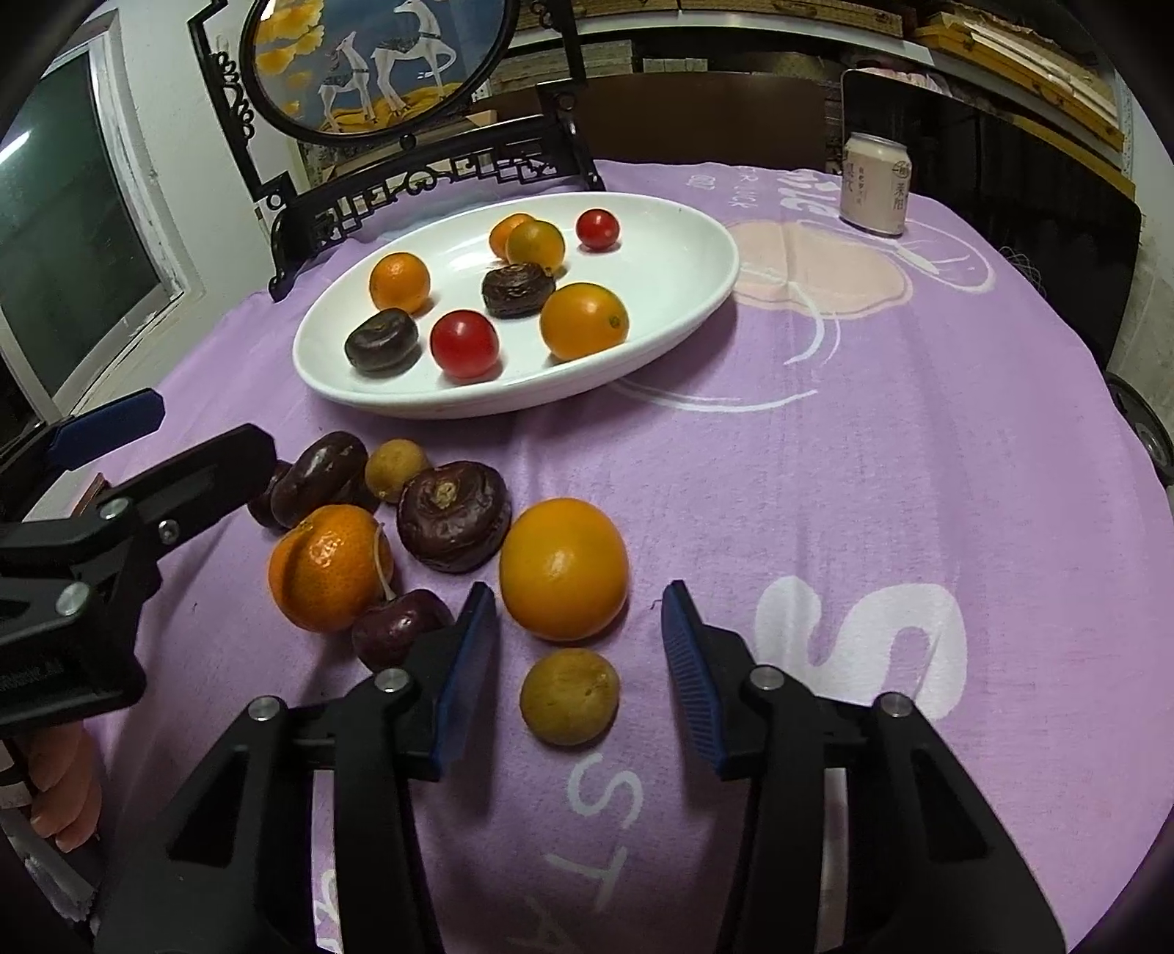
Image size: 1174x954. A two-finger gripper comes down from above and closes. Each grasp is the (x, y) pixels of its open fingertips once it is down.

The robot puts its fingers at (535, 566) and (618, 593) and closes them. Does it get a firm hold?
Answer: No

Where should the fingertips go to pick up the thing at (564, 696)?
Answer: [[459, 604], [688, 615]]

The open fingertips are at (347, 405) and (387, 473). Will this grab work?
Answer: No

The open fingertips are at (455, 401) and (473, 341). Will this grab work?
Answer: Yes

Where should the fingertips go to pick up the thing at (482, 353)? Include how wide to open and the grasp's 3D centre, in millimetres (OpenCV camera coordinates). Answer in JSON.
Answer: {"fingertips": [[426, 378], [511, 341]], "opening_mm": 44, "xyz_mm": [-53, -57, 203]}

